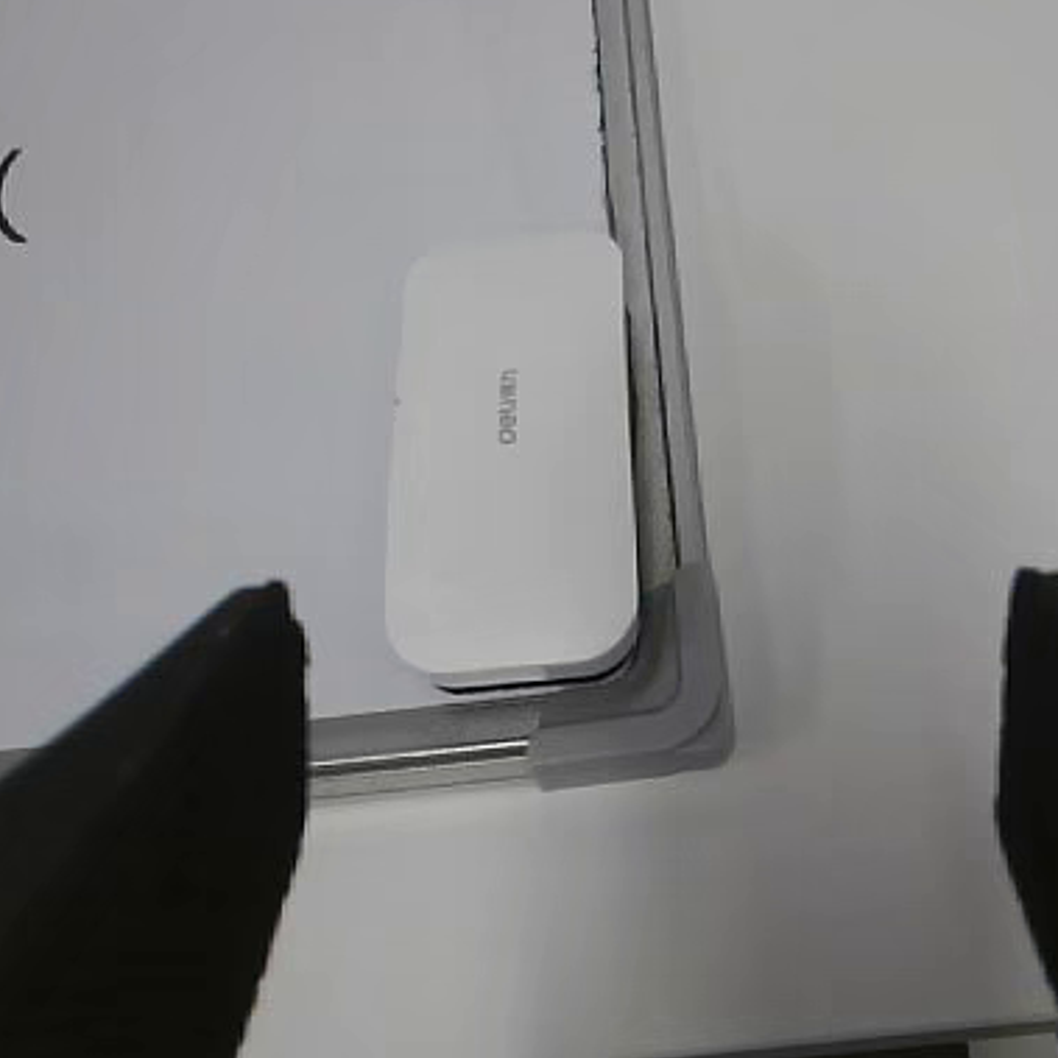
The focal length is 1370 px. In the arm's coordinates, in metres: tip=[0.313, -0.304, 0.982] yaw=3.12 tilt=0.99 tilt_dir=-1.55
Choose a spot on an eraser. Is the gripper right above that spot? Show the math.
Eraser: pixel (509, 462)
Where the gripper would land: (699, 1015)
Error right in the picture ≈ -0.042 m
Error up in the picture ≈ 0.125 m
Picture right, in the arm's axes = (cos(yaw), sin(yaw)) = (cos(3.12), sin(3.12)) = (-1.000, 0.022)
Picture up, in the arm's axes = (-sin(yaw), cos(yaw)) = (-0.022, -1.000)
Move = error right × picture right + error up × picture up = -0.042 × (-1.000, 0.022) + 0.125 × (-0.022, -1.000) = (0.039, -0.126) m
New position = tip + move = (0.313, -0.304) + (0.039, -0.126) = (0.352, -0.430) m
Length of the move = √(0.039² + (-0.126)²) = 0.132 m
Lined up (within 0.02 m)? 0.132 ≥ 0.02, so no
